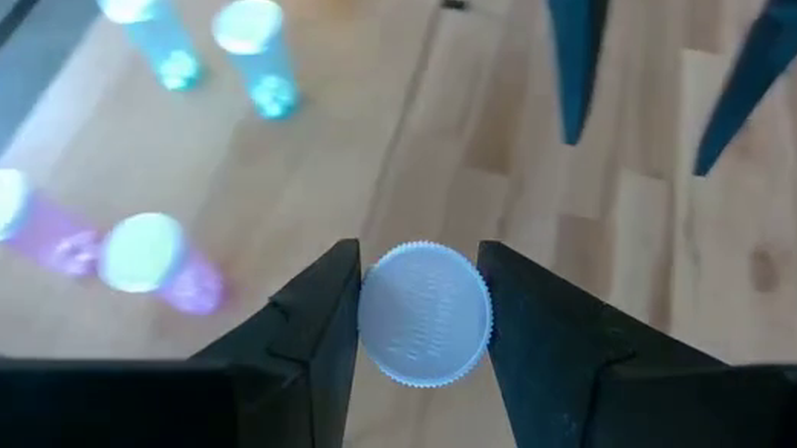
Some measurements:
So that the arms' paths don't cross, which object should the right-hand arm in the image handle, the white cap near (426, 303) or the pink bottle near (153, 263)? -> the white cap
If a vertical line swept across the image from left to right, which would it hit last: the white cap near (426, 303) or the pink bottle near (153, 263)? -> the white cap
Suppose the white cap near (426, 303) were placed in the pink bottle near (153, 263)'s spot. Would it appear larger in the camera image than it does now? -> no
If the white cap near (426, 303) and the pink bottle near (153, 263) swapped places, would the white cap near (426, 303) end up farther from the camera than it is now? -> yes
